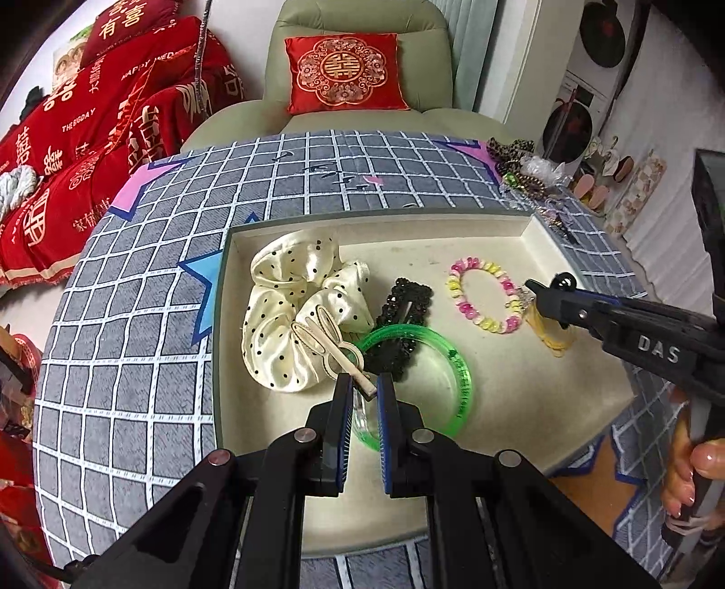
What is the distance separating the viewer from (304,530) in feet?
0.375

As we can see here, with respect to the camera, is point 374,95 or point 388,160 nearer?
point 388,160

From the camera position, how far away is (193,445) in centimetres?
13.3

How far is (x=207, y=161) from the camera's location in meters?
0.318

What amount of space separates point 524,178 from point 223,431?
17.35 inches

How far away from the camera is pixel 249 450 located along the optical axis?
0.435 ft

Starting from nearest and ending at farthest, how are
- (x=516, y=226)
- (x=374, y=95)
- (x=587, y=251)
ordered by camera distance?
(x=516, y=226) → (x=587, y=251) → (x=374, y=95)

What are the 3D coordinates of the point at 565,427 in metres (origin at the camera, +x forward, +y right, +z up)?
(0.155, 0.148, -0.087)

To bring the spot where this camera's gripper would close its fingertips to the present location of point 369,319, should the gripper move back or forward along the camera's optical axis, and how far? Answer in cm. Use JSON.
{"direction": "forward", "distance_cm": 3.4}

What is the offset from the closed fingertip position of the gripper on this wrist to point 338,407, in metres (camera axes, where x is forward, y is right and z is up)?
(-0.043, -0.009, 0.003)

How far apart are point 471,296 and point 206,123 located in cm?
76.8

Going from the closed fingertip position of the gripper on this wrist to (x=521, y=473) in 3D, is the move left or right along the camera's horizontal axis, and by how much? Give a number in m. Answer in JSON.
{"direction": "right", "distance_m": 0.039}

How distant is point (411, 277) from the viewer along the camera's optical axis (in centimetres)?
21.4

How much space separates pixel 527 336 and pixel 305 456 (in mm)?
193

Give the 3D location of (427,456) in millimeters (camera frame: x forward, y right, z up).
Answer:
(66, 17, -39)

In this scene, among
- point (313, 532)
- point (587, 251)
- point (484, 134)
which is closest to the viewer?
point (313, 532)

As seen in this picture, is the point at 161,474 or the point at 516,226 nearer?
the point at 161,474

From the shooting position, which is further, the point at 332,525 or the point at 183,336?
the point at 183,336

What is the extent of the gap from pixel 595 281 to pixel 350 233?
0.286 m

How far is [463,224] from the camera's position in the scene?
23.8cm

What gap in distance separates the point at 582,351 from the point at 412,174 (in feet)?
0.899

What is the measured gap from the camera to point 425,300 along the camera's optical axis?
7.88 inches

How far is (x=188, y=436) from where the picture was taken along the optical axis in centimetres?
13.5

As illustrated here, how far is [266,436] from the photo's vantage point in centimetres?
14.1

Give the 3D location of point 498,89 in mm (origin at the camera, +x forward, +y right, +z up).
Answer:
(826, 575, 960)

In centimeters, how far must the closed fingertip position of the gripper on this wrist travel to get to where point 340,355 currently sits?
1.9
